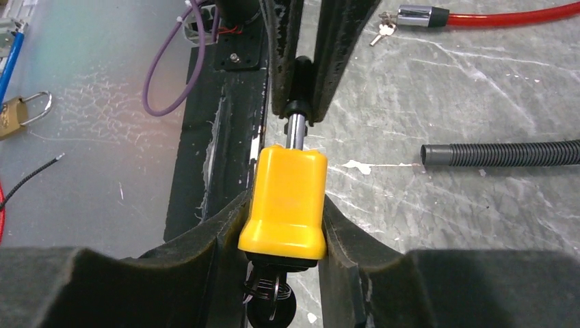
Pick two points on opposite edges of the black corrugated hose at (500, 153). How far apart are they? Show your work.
Real size ≈ 2.4 cm
Edges: (500, 144), (500, 166)
Size in the image = 166 - 144 = 22 px
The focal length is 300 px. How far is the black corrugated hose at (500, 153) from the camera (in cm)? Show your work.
Depth = focal length * real size / size in the image = 300 * 2.4 / 22 = 32.7 cm
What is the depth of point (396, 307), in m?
0.04
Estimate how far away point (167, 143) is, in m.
0.42
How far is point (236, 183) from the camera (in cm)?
38.3
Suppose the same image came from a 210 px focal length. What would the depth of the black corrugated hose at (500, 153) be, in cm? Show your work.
Depth = focal length * real size / size in the image = 210 * 2.4 / 22 = 22.9 cm
